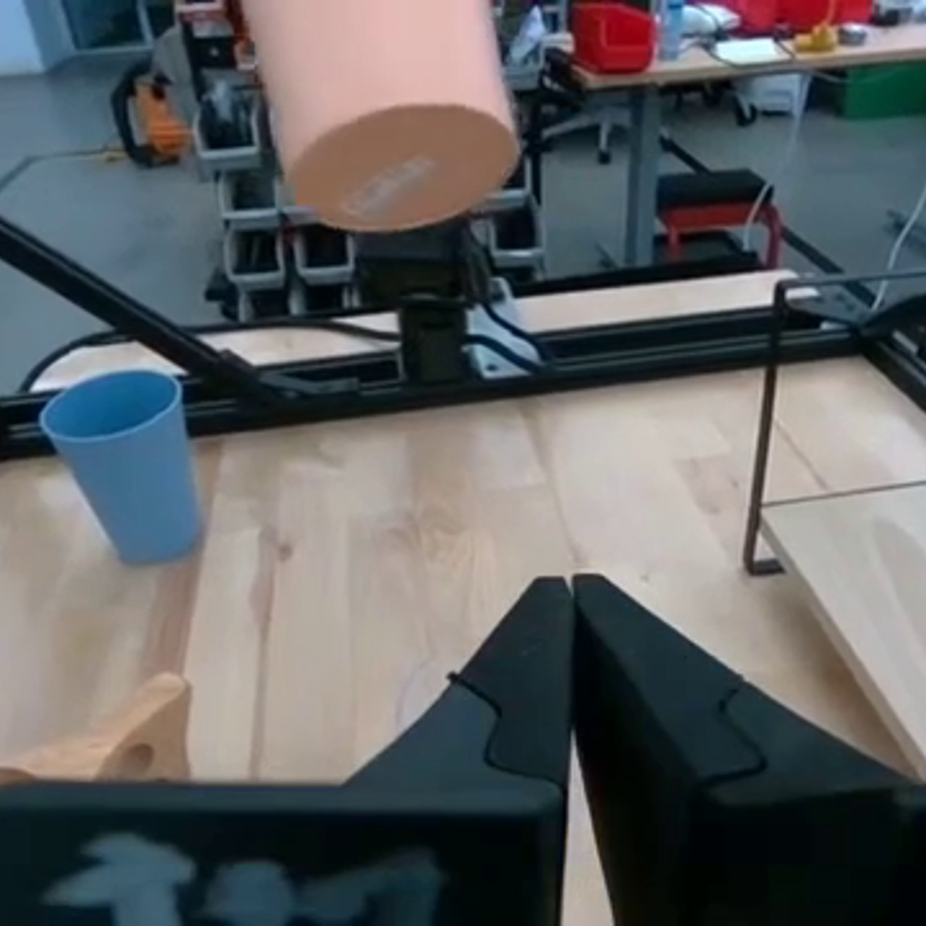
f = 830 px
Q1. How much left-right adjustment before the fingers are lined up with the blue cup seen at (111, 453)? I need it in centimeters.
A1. About 22.4 cm to the left, I think.

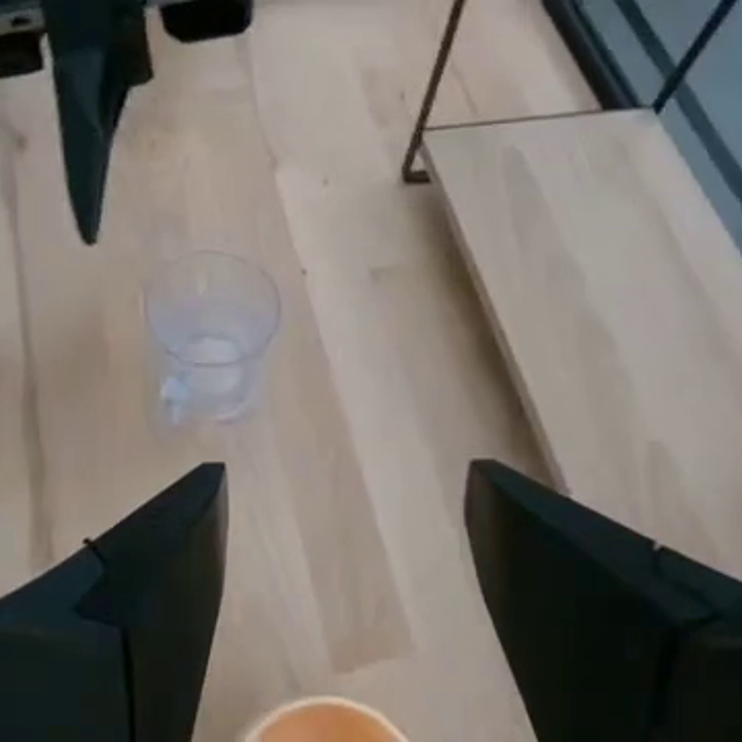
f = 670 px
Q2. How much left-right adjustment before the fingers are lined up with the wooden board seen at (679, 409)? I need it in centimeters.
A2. About 22.9 cm to the right, I think.

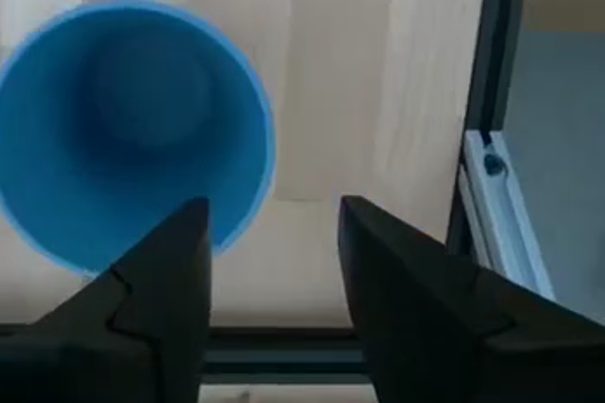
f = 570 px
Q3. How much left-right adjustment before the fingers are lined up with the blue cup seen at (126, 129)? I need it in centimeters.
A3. About 5.6 cm to the left, I think.

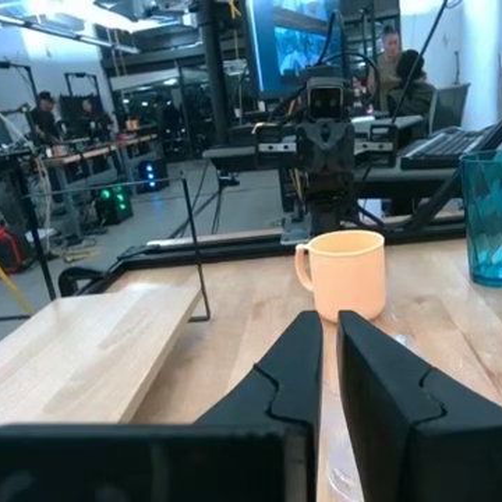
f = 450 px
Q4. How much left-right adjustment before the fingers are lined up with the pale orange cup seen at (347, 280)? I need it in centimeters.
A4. About 5.2 cm to the right, I think.

